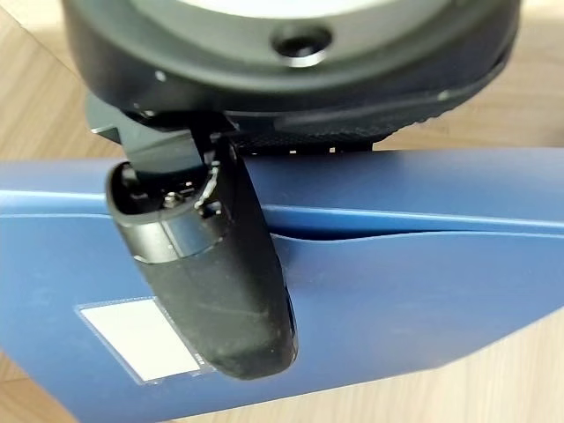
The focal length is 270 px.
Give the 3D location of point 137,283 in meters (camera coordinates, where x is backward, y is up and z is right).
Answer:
(-0.117, -0.027, -0.063)

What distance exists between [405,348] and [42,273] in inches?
7.53

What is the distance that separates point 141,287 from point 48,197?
4.9cm

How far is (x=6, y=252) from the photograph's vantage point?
0.11m

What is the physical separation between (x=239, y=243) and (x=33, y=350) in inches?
6.84

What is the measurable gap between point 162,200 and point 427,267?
0.09 meters

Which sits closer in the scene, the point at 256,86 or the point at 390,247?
the point at 256,86

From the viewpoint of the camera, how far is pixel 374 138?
9.6 cm

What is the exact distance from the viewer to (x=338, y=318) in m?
0.13

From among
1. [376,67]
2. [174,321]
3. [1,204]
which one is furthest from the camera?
[1,204]

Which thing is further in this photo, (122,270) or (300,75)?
(122,270)

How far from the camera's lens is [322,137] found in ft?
0.27

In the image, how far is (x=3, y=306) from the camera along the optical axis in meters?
0.13

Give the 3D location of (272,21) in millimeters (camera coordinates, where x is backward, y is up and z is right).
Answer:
(-40, 30, -1)

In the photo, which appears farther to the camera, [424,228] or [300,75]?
[424,228]

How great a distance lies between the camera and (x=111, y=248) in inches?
4.08

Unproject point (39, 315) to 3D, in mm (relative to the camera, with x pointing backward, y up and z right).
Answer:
(-131, -47, -120)

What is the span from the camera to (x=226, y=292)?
63mm

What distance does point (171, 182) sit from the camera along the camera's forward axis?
0.200 feet

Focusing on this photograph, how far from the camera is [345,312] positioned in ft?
0.41

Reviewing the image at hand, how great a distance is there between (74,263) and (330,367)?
0.518ft

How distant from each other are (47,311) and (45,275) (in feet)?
0.09

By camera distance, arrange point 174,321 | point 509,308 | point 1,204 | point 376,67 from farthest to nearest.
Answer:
point 509,308 → point 1,204 → point 174,321 → point 376,67
